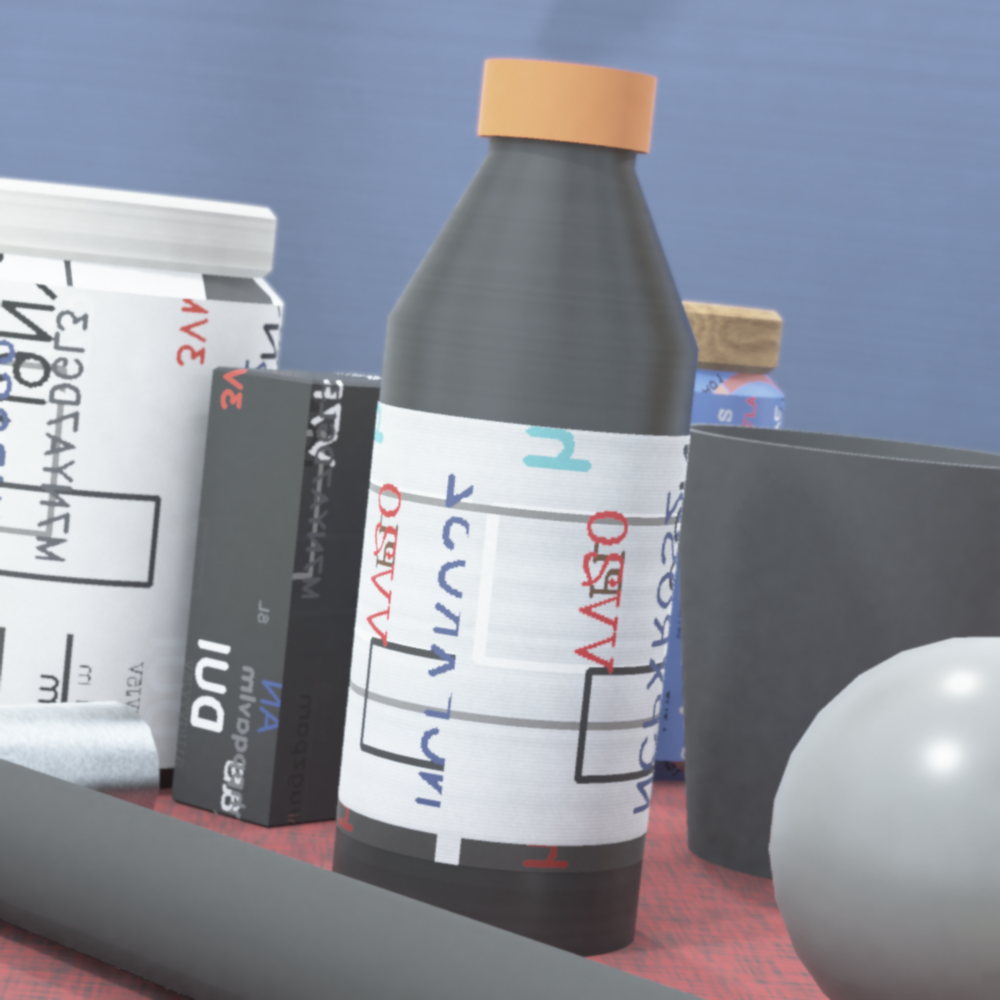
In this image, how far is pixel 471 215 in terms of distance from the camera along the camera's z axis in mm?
498

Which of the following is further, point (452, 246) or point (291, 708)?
point (291, 708)

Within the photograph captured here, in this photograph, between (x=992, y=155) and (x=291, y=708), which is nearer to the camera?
(x=291, y=708)

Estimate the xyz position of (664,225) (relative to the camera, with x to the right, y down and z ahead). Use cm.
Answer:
(6.6, -11.1, 117.3)

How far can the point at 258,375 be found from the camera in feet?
1.905

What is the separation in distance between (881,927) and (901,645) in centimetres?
14.6

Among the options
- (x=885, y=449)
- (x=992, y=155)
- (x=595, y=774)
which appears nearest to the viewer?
(x=595, y=774)

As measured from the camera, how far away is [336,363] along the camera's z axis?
47.56 inches

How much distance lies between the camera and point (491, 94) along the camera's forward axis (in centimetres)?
50.1

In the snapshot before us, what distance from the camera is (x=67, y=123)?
48.42 inches

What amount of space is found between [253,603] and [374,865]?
97 millimetres

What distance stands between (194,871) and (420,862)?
7.0 cm

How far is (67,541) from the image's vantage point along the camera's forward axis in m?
0.587

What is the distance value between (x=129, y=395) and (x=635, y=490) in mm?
137

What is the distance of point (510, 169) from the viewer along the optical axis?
497mm

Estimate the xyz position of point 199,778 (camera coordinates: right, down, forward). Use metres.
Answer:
(-0.061, 0.057, 0.591)

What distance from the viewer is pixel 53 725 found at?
1.742 ft
